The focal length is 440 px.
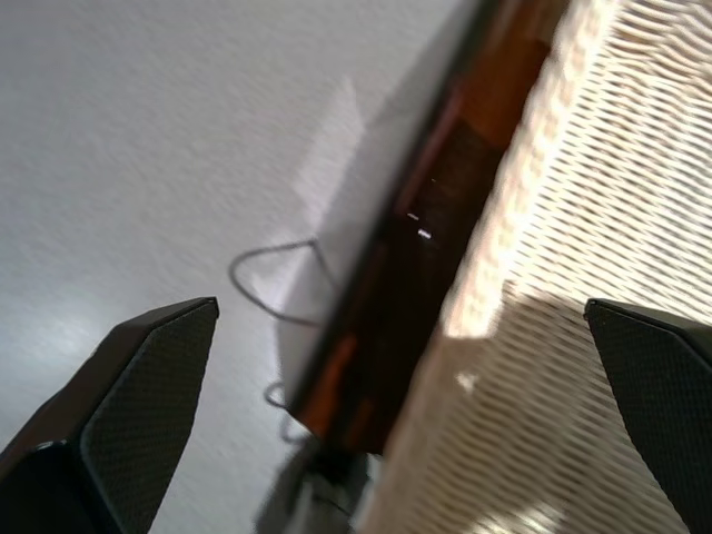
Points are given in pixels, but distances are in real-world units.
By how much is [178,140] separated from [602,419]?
1.676ft

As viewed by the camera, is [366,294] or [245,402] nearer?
[366,294]

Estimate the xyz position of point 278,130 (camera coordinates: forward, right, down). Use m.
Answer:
(0.525, -0.089, -0.168)

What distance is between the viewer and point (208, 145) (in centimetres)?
52.3

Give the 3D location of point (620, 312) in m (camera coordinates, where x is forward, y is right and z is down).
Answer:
(0.091, 0.056, 0.009)

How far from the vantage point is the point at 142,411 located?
3.02 inches

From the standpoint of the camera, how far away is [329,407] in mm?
215

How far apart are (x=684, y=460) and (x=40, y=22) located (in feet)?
2.359

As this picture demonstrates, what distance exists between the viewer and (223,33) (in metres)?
0.530

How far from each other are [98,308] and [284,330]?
22.1 cm

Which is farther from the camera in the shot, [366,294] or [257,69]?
[257,69]

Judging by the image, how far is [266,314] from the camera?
21.13 inches

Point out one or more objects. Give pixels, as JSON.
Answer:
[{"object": "dark board", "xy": [417, 255]}]

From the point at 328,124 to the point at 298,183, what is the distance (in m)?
0.080

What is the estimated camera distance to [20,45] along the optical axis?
53.0 centimetres

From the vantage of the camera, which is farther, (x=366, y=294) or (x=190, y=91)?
(x=190, y=91)

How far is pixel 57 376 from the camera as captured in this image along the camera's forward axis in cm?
51.4

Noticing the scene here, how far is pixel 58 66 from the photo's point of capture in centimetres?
52.8
